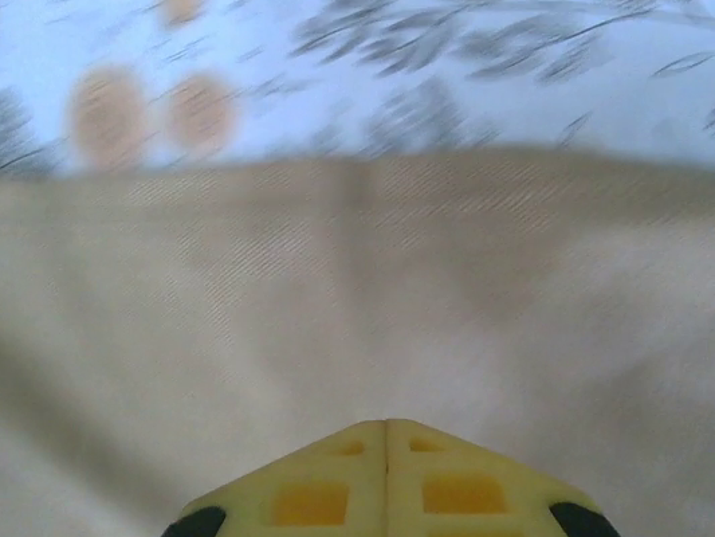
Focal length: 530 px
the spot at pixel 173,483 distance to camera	0.21m
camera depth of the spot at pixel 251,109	0.17m
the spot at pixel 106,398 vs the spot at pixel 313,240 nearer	The spot at pixel 313,240
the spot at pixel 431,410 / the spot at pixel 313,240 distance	0.06m
